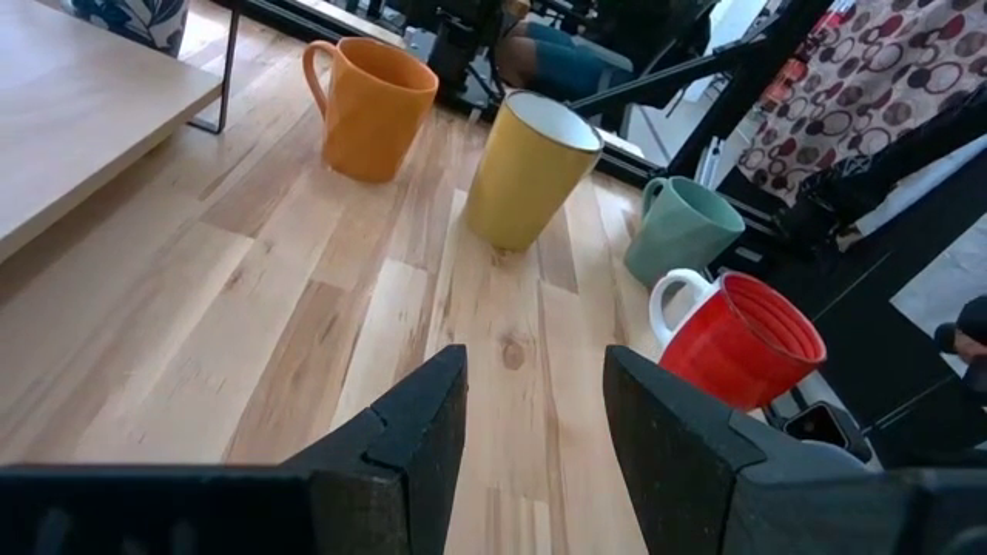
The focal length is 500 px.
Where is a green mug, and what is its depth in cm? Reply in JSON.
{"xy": [690, 221], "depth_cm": 47.7}
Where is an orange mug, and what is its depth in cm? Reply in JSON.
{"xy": [375, 105], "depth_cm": 40.1}
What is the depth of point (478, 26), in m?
0.596
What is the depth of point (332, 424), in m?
0.272
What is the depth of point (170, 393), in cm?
24.6
